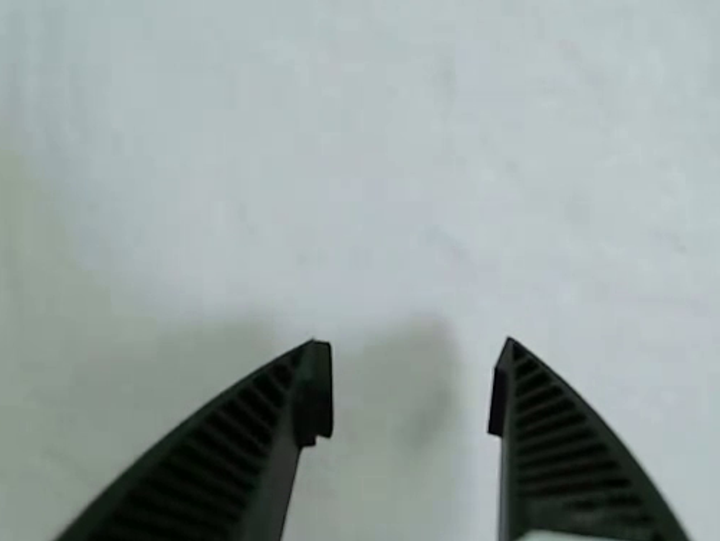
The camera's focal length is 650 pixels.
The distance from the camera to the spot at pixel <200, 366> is 14.1 cm.
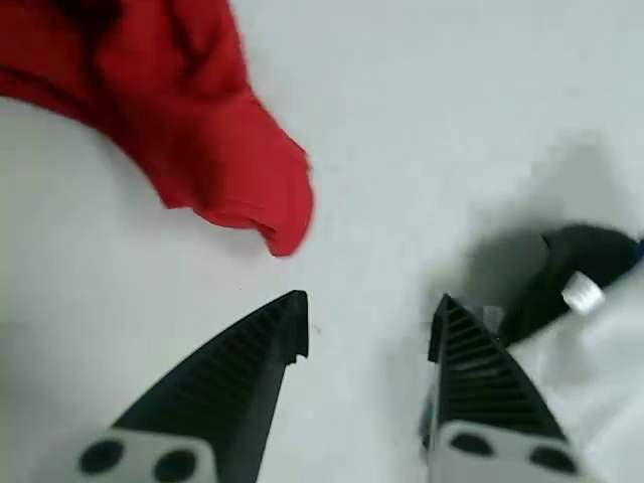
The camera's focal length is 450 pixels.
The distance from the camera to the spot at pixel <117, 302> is 21.6 cm.
